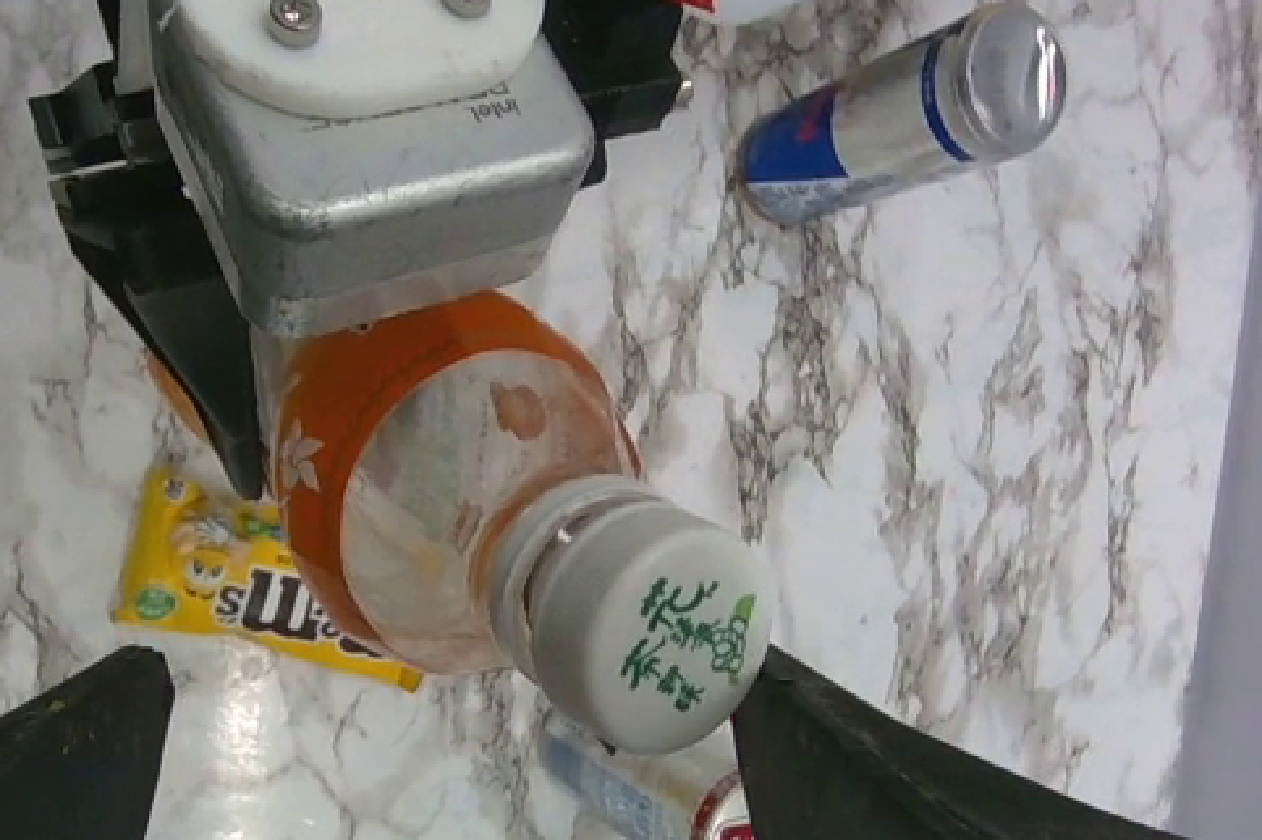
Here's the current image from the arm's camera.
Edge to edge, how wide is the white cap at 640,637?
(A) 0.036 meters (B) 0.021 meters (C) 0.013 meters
(A) 0.036 meters

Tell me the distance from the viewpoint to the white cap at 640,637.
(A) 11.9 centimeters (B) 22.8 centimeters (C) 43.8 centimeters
(A) 11.9 centimeters

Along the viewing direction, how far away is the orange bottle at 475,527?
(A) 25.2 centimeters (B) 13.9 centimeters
(B) 13.9 centimeters

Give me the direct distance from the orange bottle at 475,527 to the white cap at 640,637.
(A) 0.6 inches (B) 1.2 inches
(B) 1.2 inches

